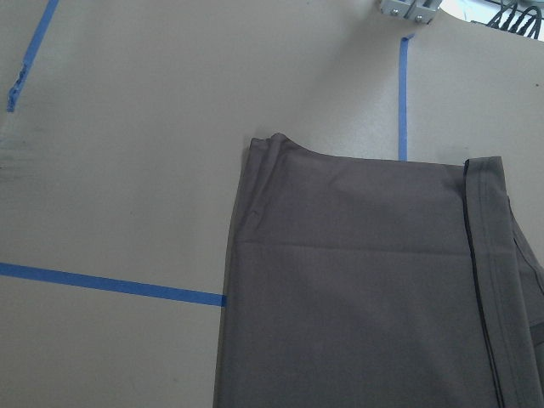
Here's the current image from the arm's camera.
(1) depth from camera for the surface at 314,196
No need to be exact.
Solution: 0.40m.
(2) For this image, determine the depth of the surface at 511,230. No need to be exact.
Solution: 0.42m.
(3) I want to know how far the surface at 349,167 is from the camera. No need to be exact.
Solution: 0.42m.
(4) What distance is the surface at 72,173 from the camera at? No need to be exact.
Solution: 0.36m.
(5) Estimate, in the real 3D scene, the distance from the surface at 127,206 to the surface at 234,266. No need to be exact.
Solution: 0.11m.
